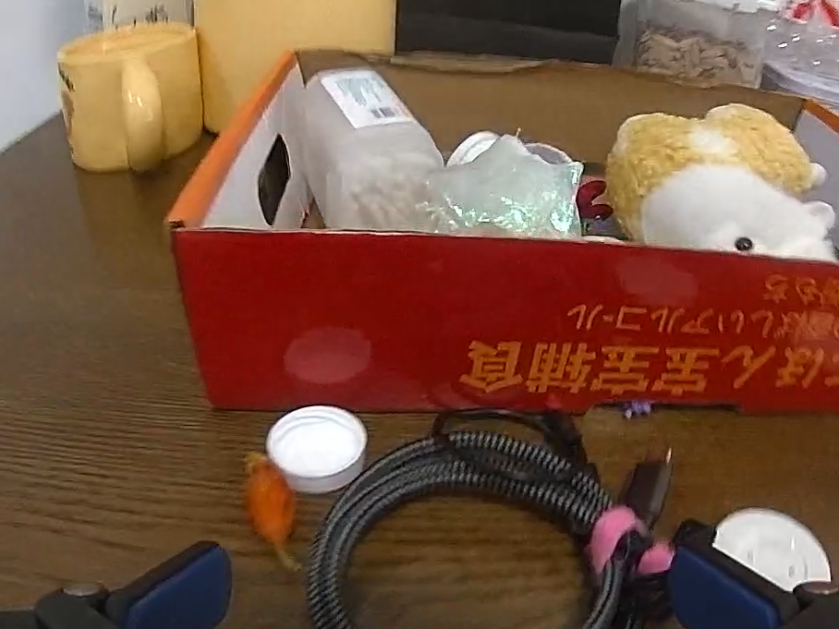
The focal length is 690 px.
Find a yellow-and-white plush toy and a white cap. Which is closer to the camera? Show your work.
Yellow-and-white plush toy: at (721, 183), depth ≈ 24.1 cm
White cap: at (315, 445), depth ≈ 20.6 cm
Depths: 20.6 < 24.1
Closer: white cap
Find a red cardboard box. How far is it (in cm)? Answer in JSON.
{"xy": [361, 320], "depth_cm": 20.3}
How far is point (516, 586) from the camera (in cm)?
18.4
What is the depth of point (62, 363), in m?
0.244
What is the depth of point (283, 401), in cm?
22.5
